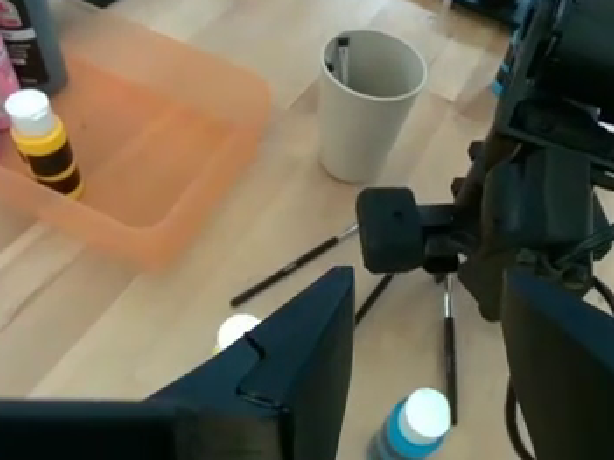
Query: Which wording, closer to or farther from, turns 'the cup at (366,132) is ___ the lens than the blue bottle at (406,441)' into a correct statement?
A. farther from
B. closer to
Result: A
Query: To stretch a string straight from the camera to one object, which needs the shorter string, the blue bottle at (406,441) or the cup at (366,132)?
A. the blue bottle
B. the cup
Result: A
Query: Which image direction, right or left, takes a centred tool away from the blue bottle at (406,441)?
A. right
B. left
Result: B
